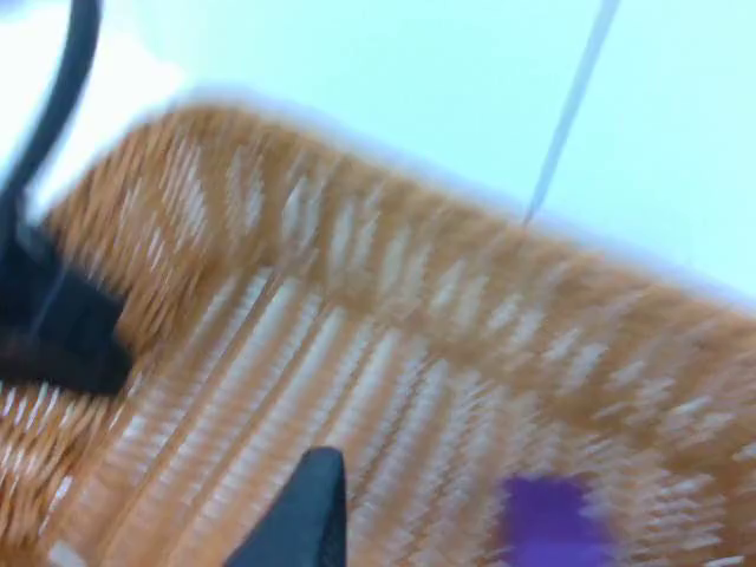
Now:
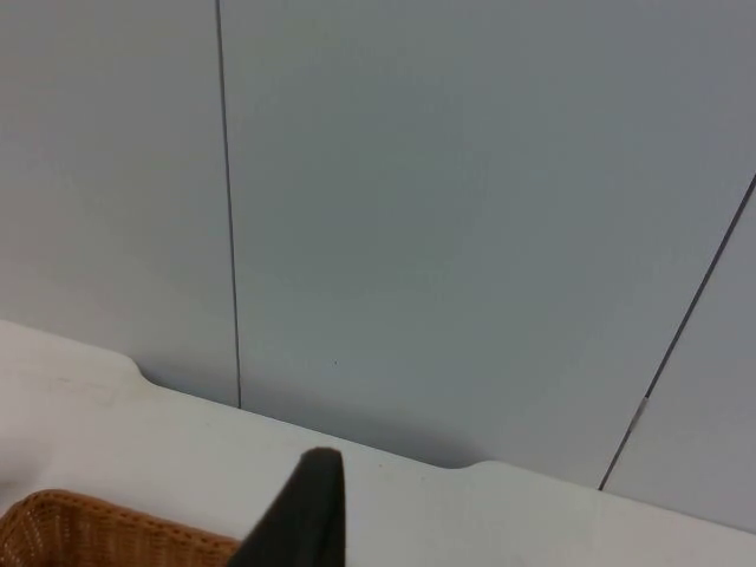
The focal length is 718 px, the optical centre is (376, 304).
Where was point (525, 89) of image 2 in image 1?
out of view
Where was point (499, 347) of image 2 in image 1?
out of view
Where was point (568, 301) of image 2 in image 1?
out of view
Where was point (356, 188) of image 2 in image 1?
out of view
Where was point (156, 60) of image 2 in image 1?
out of view
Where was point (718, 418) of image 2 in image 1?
out of view
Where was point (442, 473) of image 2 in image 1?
out of view
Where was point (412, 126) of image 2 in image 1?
out of view
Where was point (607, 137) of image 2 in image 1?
out of view
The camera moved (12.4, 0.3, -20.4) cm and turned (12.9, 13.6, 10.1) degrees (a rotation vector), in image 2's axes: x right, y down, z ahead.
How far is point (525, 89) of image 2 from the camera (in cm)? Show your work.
Same point in image 1: out of view, so can't triangulate
Estimated depth ≈ 51.4 cm
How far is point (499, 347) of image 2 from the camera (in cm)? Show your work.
Same point in image 1: out of view, so can't triangulate
Estimated depth ≈ 67.2 cm
